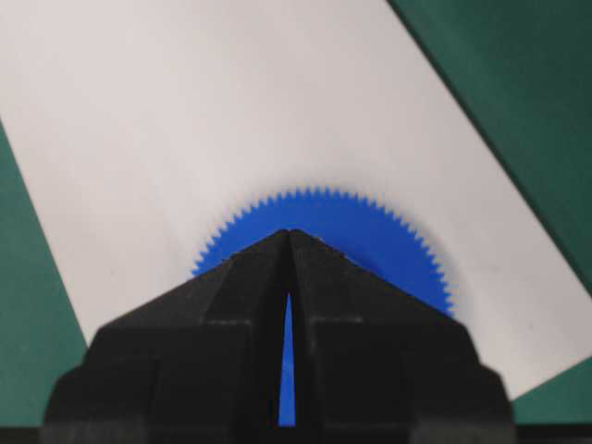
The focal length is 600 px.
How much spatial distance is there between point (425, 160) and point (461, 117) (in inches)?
1.22

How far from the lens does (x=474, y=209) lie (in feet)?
0.990

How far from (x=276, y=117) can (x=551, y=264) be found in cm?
16.0

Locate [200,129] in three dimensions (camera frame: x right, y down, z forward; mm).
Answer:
(-51, -56, 333)

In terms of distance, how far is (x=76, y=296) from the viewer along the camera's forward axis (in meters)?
0.311

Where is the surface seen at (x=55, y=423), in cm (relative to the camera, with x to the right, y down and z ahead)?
(-2.5, 2.1, 6.4)

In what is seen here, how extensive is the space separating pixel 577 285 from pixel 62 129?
0.938 ft

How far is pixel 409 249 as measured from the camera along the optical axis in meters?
0.294

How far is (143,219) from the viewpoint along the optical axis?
32.0cm

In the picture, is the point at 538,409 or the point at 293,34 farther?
the point at 293,34

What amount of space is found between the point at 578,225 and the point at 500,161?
5.0cm

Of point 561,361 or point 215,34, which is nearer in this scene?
point 561,361

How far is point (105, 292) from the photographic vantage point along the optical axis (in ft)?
1.012

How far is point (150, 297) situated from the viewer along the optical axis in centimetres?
30.5

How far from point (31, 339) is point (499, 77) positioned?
0.935ft

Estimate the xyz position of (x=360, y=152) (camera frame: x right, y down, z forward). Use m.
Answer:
(0.036, -0.041, 0.318)

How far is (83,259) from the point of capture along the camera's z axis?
317 mm

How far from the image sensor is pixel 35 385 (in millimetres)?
301

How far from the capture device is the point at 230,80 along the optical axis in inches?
13.38

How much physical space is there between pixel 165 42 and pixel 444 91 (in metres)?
0.163
